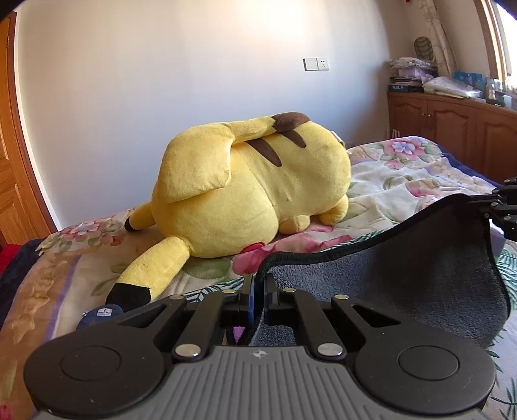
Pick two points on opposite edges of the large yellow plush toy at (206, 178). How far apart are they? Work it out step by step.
True size ~ 21.1 cm
Edges: (186, 130), (237, 253)
Apparent size = sqrt((237 - 186)**2 + (253 - 130)**2) = 133 px
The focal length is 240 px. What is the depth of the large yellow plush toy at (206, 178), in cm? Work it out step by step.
Depth = focal length * true size / apparent size = 240 * 21.1 / 133 = 38.1 cm
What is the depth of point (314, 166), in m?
0.393
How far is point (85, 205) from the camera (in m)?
1.191
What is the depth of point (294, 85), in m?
1.225
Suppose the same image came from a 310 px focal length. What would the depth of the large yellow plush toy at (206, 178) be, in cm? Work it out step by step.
Depth = focal length * true size / apparent size = 310 * 21.1 / 133 = 49.2 cm
